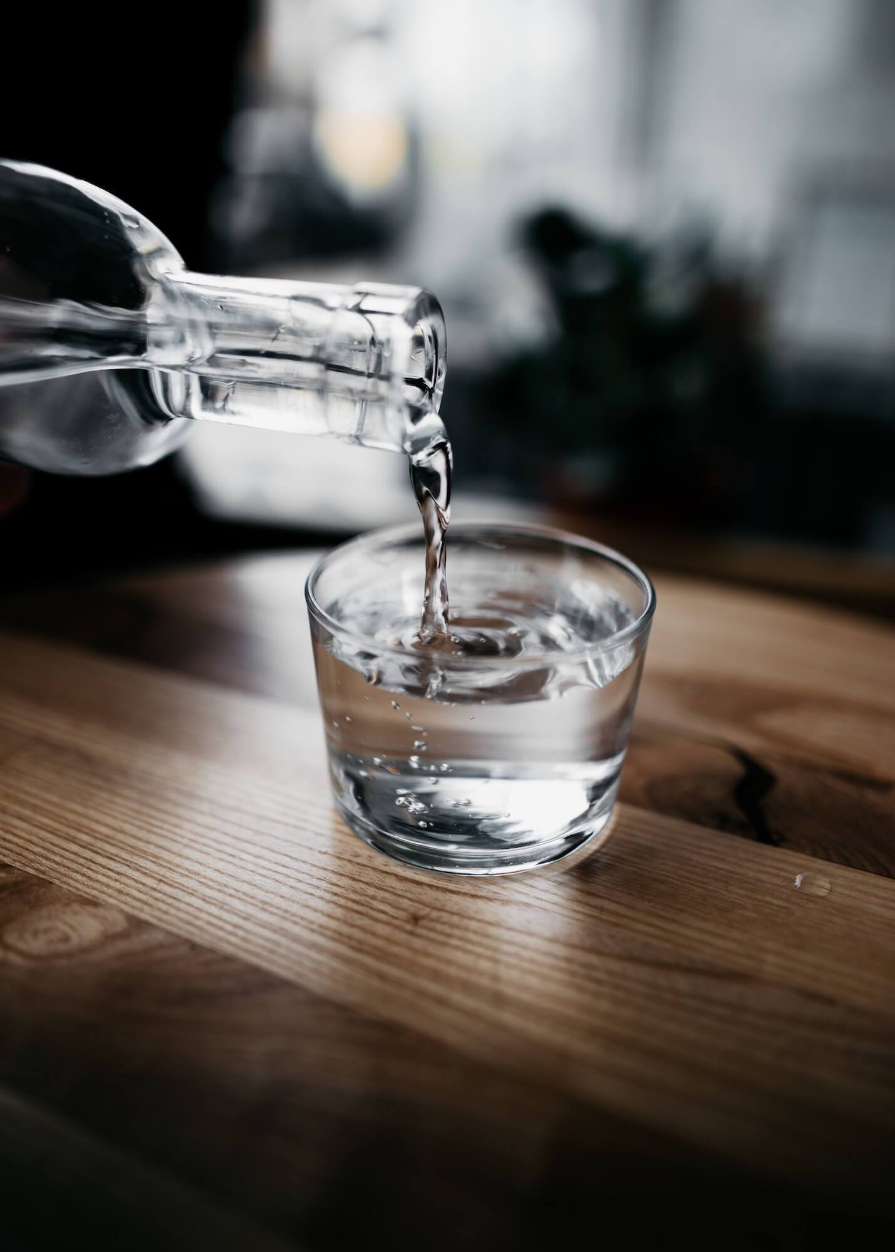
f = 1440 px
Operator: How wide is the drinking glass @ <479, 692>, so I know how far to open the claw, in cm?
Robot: about 7.8 cm
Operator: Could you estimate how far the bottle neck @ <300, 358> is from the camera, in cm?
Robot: about 31.2 cm
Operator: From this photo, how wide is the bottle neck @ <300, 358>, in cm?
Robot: about 3.3 cm
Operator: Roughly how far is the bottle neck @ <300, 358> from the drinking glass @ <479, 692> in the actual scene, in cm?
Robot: about 8.3 cm
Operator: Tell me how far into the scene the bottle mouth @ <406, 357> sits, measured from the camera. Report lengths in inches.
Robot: about 11.9 in
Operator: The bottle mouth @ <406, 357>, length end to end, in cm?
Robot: about 3.5 cm
